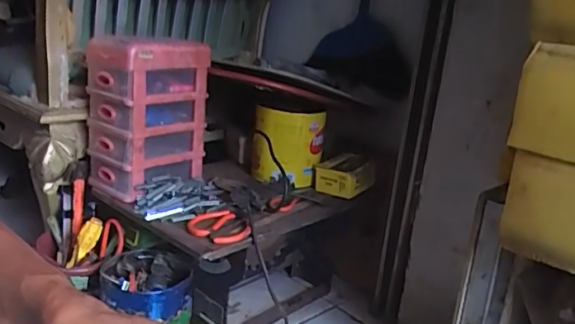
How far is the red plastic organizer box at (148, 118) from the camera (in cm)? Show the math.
Endpoints: (132, 37), (132, 202)
Actual size ≈ 30.8 cm
Apparent size = 202 - 37 = 165 px
Focal length ≈ 520 px
Distance from the camera = focal length * actual size / apparent size = 520 * 30.8 / 165 = 97.1 cm
